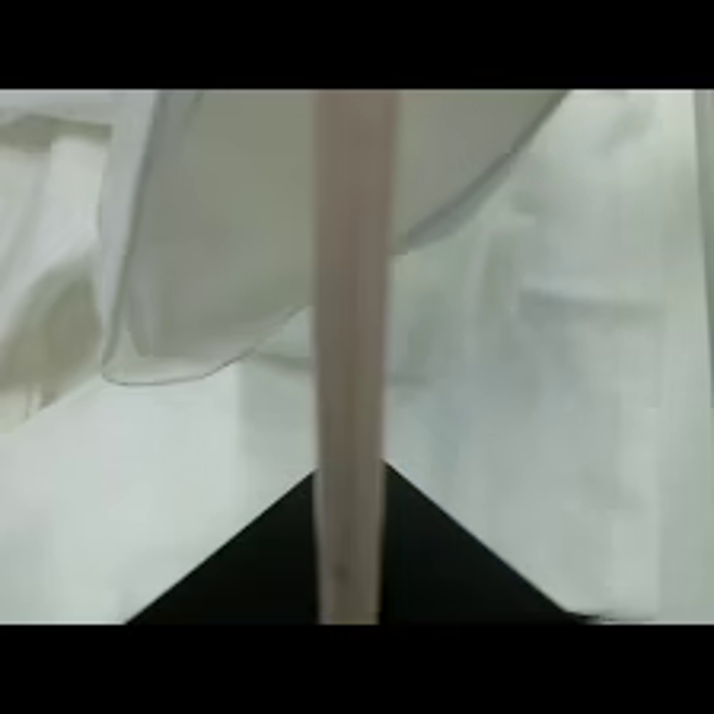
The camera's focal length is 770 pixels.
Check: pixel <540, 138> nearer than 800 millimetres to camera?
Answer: yes
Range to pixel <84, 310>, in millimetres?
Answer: 270 millimetres
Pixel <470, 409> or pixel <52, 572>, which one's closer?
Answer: pixel <52, 572>
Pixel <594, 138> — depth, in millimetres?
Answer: 333 millimetres
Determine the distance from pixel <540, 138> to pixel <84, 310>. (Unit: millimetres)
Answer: 200 millimetres
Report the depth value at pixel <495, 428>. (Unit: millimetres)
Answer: 309 millimetres
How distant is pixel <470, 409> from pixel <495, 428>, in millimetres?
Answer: 13 millimetres
